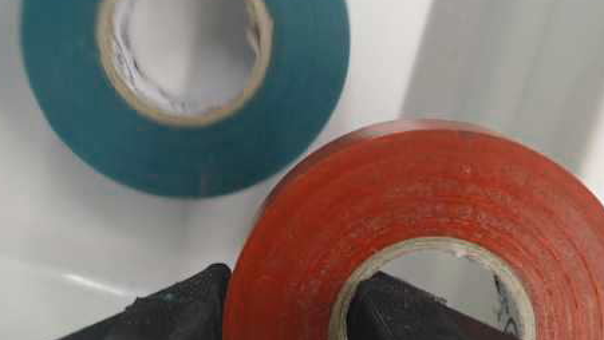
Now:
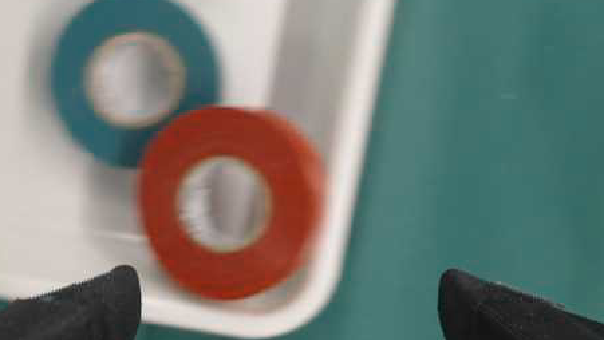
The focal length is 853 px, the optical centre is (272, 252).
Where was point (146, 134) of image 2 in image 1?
[205, 141]
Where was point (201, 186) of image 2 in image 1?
hidden
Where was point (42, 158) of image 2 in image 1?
[8, 157]
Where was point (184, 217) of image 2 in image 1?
hidden
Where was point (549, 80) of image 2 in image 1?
out of view
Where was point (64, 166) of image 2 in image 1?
[48, 174]
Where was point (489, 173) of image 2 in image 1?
out of view
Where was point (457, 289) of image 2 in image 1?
on the gripper
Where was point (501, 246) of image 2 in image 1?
out of view
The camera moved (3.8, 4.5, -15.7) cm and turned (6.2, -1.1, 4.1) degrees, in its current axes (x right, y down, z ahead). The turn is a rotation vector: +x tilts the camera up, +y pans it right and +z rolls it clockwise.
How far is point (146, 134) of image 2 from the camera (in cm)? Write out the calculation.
Match in image 1: (205, 141)
Lens distortion: small
With the camera's turn undone = (205, 141) rotated by (-6.2, 1.1, -4.1) degrees = (218, 238)
Shift in y = 238 - 134 = 104 px
Pixels from centre = 238 - 252 = -14 px
Depth = (focal length × move down - pixels from centre × move ahead) / shift = (853 × 4.5 - (-14) × (-15.7)) / 104 = (3838.5 - 219.8) / 104 = 3618.7 / 104 = 34.8 cm
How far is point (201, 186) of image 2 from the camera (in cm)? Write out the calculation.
Match in image 1: hidden, so can't triangulate
Depth by eye ≈ 34.3 cm
